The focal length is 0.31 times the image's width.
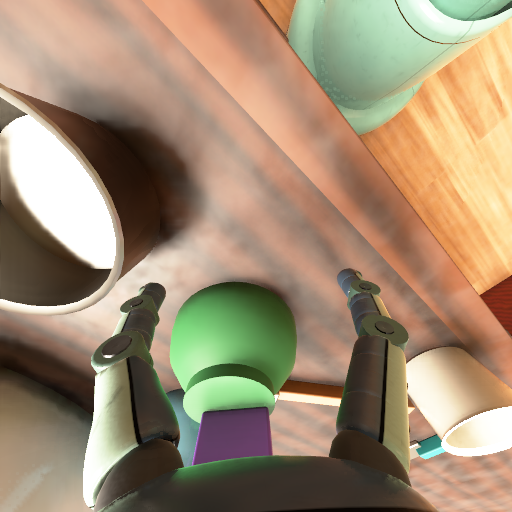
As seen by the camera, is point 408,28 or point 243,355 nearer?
point 243,355

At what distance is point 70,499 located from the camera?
0.574ft

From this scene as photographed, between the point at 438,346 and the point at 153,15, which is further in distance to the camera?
the point at 438,346

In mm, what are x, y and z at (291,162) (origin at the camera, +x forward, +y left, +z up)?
(120, -23, 61)

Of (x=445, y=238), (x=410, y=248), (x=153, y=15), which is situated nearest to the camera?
(x=153, y=15)

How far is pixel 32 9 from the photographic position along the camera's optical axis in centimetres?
8.9

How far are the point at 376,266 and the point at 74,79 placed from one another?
23.3 cm

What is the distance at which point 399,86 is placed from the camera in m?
0.451

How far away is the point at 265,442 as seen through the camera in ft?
0.341

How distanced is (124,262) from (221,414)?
11.2cm

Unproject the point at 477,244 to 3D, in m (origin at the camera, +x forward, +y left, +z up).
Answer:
(1.010, -1.222, 0.063)

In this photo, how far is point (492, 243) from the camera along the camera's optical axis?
3.312 feet

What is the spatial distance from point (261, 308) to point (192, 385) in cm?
6.3

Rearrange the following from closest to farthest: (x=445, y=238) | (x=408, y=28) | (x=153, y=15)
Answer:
(x=153, y=15)
(x=408, y=28)
(x=445, y=238)

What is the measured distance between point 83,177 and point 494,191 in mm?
1518

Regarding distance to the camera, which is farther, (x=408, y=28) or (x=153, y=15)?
(x=408, y=28)

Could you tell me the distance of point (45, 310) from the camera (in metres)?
0.103

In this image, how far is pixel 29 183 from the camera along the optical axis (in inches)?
4.61

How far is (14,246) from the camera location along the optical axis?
0.396ft

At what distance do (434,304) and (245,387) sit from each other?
18.8 centimetres

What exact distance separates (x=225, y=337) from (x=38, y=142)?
0.535ft

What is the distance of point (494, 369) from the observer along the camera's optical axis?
215mm

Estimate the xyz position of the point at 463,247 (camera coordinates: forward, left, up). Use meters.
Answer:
(1.015, -1.151, 0.047)
